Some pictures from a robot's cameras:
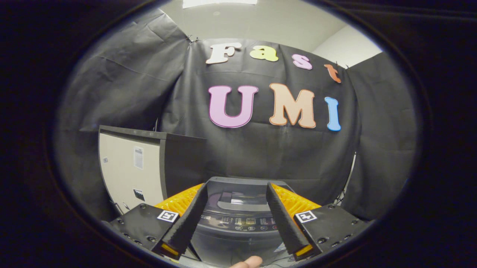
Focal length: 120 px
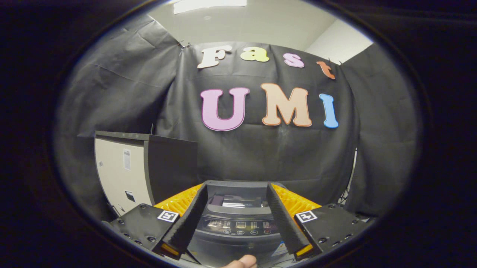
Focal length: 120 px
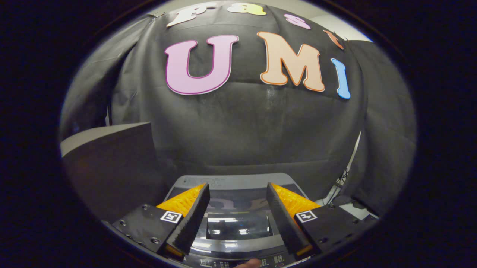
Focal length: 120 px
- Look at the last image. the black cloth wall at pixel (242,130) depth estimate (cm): 46
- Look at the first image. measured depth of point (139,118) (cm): 53
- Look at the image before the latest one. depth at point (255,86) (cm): 70
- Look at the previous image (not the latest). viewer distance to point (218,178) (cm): 69
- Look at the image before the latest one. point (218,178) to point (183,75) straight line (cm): 88
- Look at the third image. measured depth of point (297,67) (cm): 38
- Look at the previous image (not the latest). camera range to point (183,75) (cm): 74
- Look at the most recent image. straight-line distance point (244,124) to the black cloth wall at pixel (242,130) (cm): 3
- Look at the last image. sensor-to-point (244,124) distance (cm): 45
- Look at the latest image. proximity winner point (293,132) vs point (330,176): point (293,132)
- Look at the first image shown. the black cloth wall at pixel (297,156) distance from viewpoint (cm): 69
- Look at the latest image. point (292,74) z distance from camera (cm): 40
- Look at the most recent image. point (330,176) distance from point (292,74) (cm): 69
